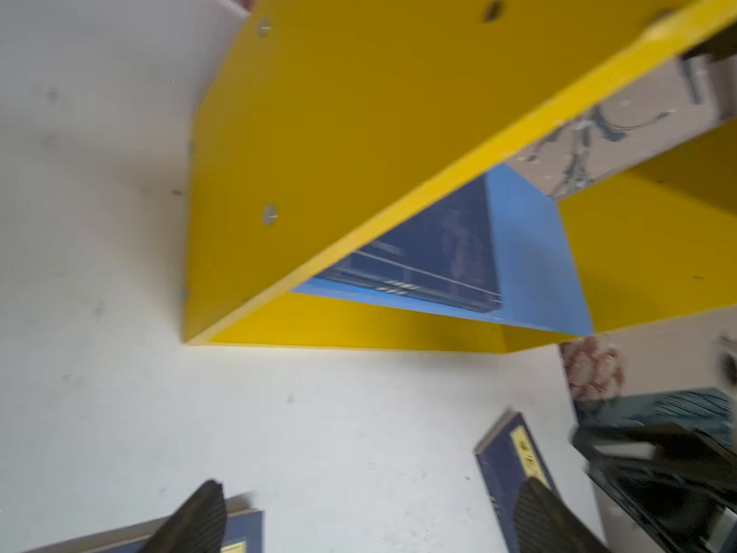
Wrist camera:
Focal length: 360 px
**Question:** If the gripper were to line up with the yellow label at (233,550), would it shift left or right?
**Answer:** Left.

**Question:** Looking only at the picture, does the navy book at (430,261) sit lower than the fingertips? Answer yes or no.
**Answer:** No.

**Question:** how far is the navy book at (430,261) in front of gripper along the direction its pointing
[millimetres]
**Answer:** 160 millimetres.

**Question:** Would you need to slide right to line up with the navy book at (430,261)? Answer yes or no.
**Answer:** Yes.

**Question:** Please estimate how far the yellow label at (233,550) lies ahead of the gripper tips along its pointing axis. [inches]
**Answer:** 3.4 inches.

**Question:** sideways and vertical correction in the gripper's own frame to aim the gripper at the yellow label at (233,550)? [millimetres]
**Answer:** Left by 91 millimetres, down by 171 millimetres.

